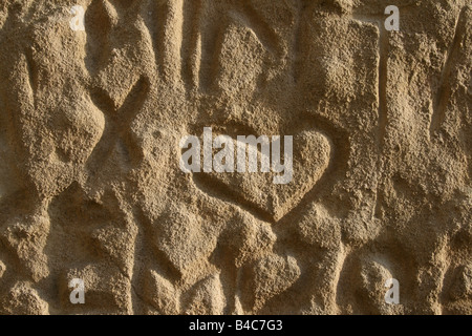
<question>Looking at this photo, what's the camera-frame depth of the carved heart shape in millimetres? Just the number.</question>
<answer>659</answer>
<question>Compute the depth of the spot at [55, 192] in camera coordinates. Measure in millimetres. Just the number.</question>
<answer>648</answer>
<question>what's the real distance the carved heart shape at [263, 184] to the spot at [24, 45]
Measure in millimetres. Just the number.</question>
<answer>197</answer>
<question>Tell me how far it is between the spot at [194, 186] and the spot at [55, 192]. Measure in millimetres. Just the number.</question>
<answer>99</answer>
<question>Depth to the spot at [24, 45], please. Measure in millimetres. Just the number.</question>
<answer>650</answer>
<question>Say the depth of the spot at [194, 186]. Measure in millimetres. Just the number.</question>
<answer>654</answer>
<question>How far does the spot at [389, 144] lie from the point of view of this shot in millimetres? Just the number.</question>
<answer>665</answer>
